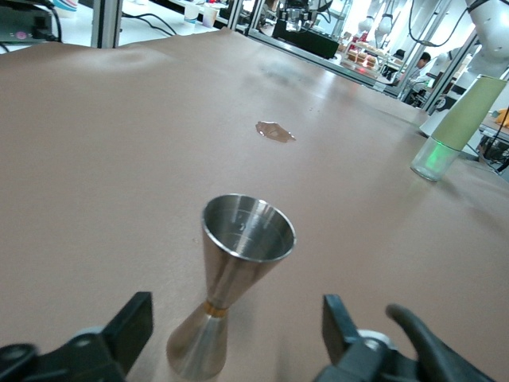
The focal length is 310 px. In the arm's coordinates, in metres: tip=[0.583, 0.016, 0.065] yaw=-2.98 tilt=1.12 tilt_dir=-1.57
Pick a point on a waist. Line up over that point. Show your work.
Waist: at (214, 307)
Where the gripper would land: (237, 311)
Error right in the image ≈ -0.011 m
Error up in the image ≈ 0.010 m
Image right, in the arm's axes = (cos(yaw), sin(yaw)) = (cos(-2.98), sin(-2.98)) = (-0.987, -0.161)
Image up, in the arm's axes = (-sin(yaw), cos(yaw)) = (0.161, -0.987)
Move = error right × image right + error up × image up = -0.011 × (-0.987, -0.161) + 0.010 × (0.161, -0.987) = (0.012, -0.008) m
Goal = tip + move = (0.583, 0.016) + (0.012, -0.008) = (0.595, 0.008) m
Distance to move = √(0.012² + (-0.008)²) = 0.014 m
Lined up already (within 0.02 m)? 0.014 < 0.02, so yes
